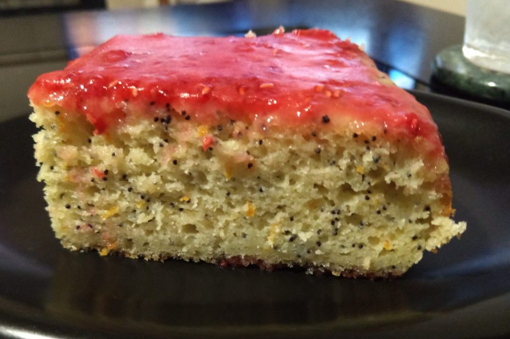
**How far into the scene is the slice of cake @ (243,154), counting from the camera?**
0.132 m

**I need the length of the slice of cake @ (243,154).**
0.080 m

